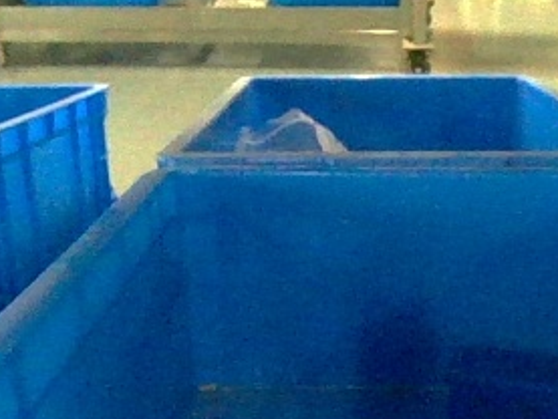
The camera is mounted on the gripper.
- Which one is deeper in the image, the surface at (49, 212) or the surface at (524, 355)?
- the surface at (49, 212)
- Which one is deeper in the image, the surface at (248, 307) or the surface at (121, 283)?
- the surface at (248, 307)
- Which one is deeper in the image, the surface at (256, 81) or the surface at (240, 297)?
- the surface at (256, 81)
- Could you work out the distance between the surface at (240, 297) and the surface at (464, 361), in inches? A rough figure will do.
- 6 inches
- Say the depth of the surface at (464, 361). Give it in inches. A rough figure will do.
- 19 inches
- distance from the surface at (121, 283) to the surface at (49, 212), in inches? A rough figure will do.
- 17 inches
